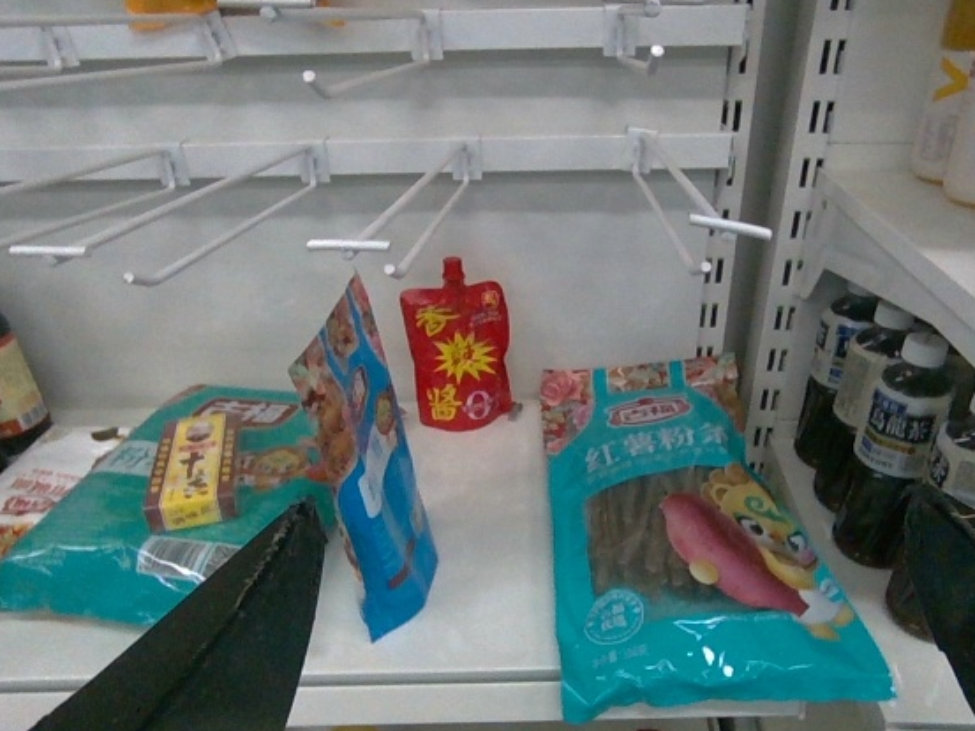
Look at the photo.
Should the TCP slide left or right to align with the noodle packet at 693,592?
Right.
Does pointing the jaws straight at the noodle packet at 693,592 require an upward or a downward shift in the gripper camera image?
Down.
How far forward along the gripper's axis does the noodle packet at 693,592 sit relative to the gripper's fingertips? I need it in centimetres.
25.3 cm.
